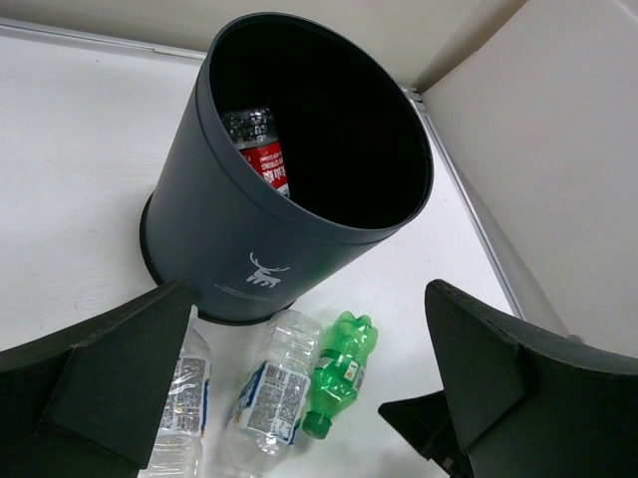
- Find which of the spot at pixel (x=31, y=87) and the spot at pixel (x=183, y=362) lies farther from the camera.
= spot at pixel (x=31, y=87)
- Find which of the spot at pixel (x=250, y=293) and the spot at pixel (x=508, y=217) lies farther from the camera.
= spot at pixel (x=508, y=217)
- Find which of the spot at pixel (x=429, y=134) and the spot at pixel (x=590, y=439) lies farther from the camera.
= spot at pixel (x=429, y=134)
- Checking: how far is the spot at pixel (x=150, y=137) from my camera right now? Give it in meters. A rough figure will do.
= 0.52
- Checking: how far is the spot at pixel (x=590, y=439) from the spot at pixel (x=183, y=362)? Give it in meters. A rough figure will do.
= 0.37
